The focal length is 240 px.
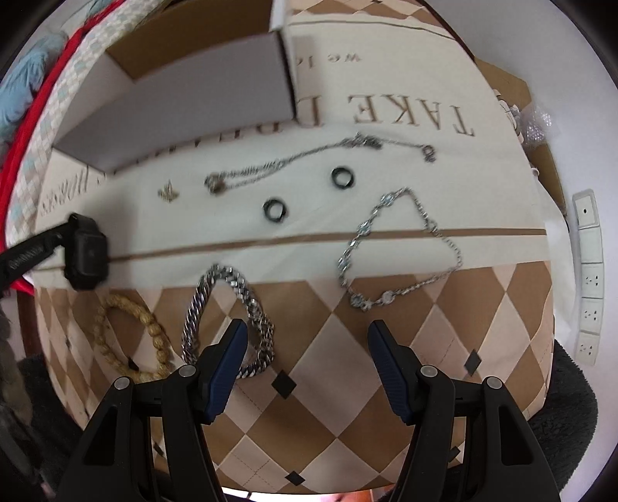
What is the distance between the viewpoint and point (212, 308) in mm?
120

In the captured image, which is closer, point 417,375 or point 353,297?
point 417,375

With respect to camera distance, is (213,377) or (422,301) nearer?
(213,377)

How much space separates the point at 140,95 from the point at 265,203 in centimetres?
10.4

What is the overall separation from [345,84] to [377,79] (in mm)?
24

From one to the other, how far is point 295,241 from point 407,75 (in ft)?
0.491

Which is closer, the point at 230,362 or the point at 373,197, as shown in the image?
the point at 230,362

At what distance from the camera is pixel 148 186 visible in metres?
0.128

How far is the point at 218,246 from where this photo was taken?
12.2 centimetres

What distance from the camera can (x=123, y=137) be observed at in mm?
118

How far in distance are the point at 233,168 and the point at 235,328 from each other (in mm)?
87

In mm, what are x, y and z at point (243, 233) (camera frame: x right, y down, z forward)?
(-33, -15, 121)

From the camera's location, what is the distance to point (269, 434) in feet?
0.371

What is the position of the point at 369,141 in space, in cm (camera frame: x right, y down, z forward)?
(3.5, -6.9, 12.0)

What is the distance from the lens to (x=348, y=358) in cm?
11.4

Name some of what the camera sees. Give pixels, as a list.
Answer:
- wooden bead bracelet [133,336]
- heavy silver chain [228,305]
- blue-stone bracelet [402,247]
- thin necklace [281,163]

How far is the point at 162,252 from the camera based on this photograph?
0.124 meters

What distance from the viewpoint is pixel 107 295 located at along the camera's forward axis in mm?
126
